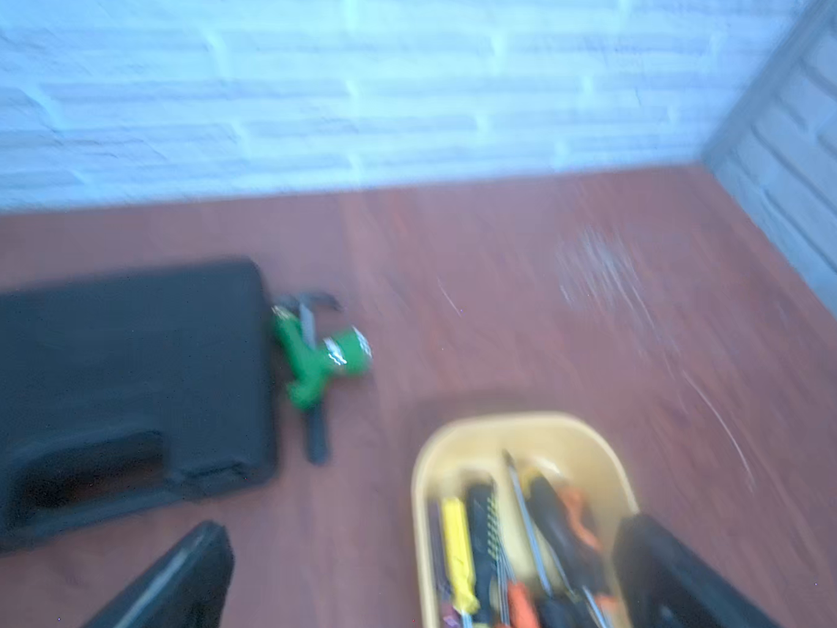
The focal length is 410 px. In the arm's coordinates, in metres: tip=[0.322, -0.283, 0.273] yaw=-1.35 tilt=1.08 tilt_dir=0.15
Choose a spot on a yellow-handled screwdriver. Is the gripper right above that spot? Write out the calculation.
Yellow-handled screwdriver: at (459, 563)
Where the gripper would land: (382, 577)
Error right in the picture ~ 0.055 m
Error up in the picture ~ 0.008 m
Picture right, in the arm's axes = (cos(yaw), sin(yaw)) = (cos(-1.35), sin(-1.35)) = (0.219, -0.976)
Picture up, in the arm's axes = (-sin(yaw), cos(yaw)) = (0.976, 0.219)
Move = error right * picture right + error up * picture up = 0.055 * (0.219, -0.976) + 0.008 * (0.976, 0.219) = (0.020, -0.052) m
Goal = tip + move = (0.322, -0.283) + (0.020, -0.052) = (0.342, -0.335) m
Length of the move = sqrt(0.020**2 + (-0.052)**2) = 0.056 m
Lined up (within 0.02 m)? 0.056 >= 0.02, so no
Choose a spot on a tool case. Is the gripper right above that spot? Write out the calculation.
Tool case: at (100, 412)
Where the gripper would land: (382, 577)
Error right in the picture ~ -0.217 m
Error up in the picture ~ 0.095 m
Picture right, in the arm's axes = (cos(yaw), sin(yaw)) = (cos(-1.35), sin(-1.35)) = (0.219, -0.976)
Picture up, in the arm's axes = (-sin(yaw), cos(yaw)) = (0.976, 0.219)
Move = error right * picture right + error up * picture up = -0.217 * (0.219, -0.976) + 0.095 * (0.976, 0.219) = (0.045, 0.233) m
Goal = tip + move = (0.322, -0.283) + (0.045, 0.233) = (0.367, -0.050) m
Length of the move = sqrt(0.045**2 + 0.233**2) = 0.237 m
Lined up (within 0.02 m)? 0.237 >= 0.02, so no
